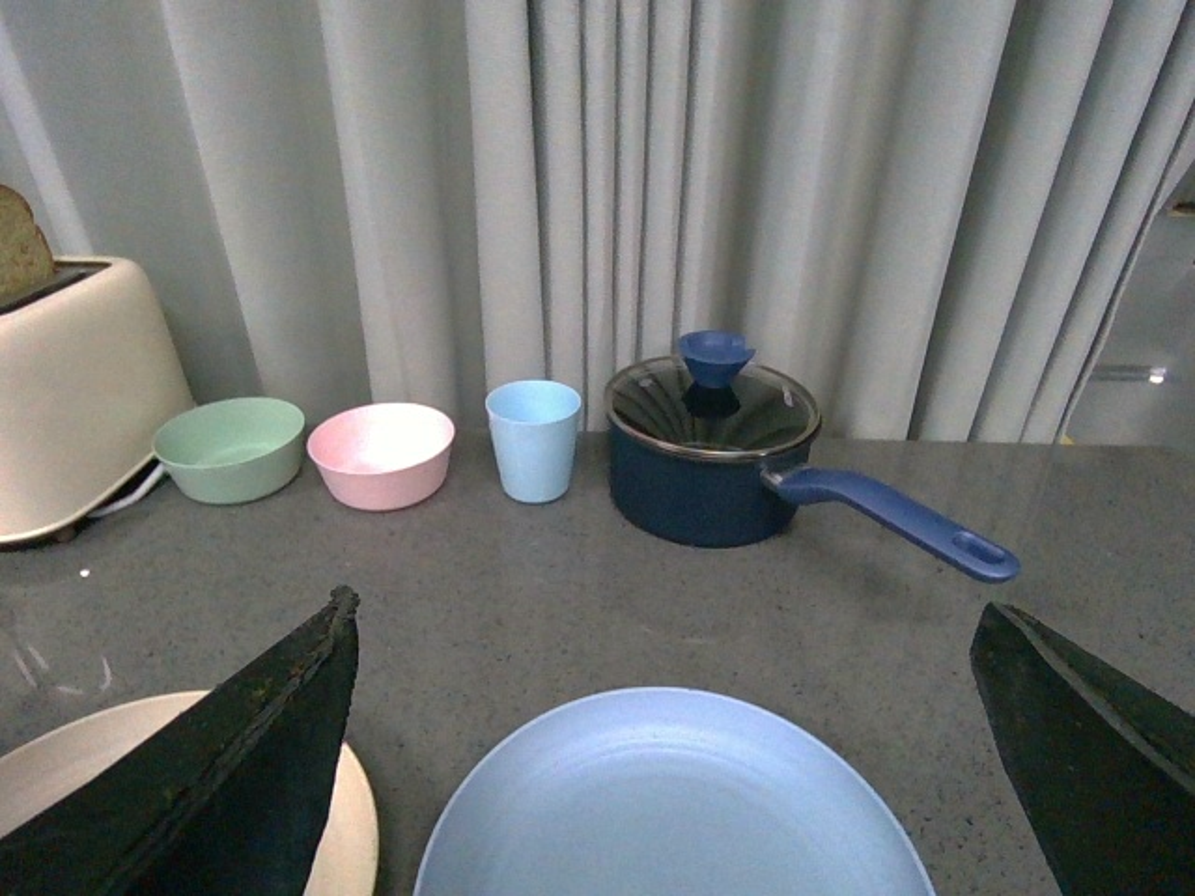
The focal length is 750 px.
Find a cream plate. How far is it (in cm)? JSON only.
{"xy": [75, 756], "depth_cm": 36.8}
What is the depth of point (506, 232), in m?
0.60
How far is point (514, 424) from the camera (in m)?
0.56
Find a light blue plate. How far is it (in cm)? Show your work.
Pixel: (673, 801)
Edge pixels: (456, 791), (876, 791)
Apparent span = 876 - 456 = 420 px
Real span ≈ 19.8 cm
Depth = focal length · real span / apparent span = 750 · 19.8 / 420 = 35.4 cm
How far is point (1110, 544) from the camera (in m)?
0.57
